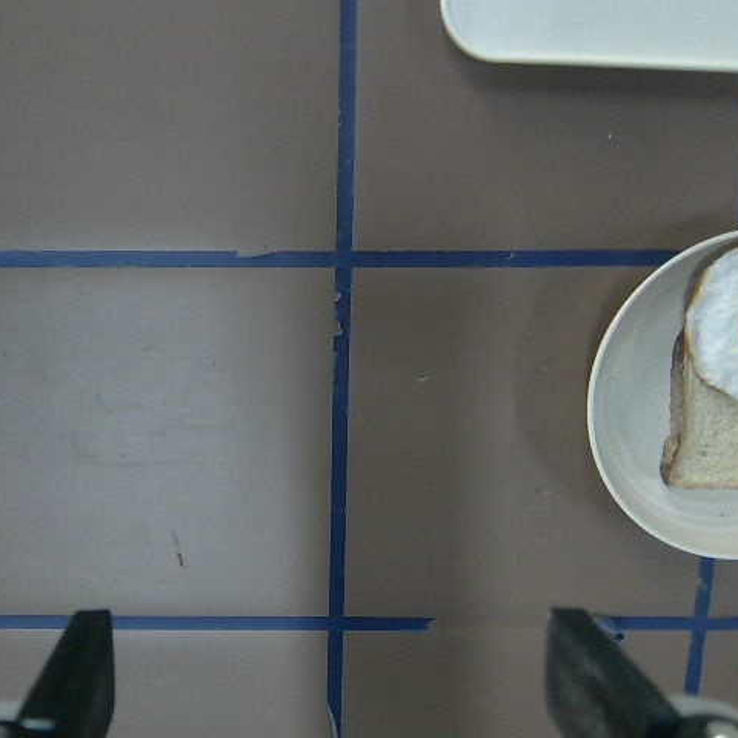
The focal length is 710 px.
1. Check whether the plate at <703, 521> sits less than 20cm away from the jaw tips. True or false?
False
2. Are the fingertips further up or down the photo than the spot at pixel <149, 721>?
Up
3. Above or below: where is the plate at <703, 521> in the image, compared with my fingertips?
Above
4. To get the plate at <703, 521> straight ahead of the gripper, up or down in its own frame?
Down
